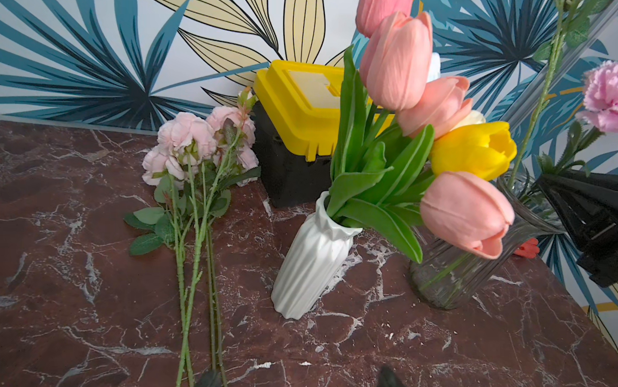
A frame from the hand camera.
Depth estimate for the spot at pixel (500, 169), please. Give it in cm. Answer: about 16.6 centimeters
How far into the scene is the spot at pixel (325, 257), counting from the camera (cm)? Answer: about 29.2 centimeters
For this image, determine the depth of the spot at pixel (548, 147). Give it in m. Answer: about 0.766 meters
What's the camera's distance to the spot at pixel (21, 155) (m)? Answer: about 0.414 meters
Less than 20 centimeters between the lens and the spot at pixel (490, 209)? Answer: yes
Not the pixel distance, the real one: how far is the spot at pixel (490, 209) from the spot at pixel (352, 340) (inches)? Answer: about 12.6 inches
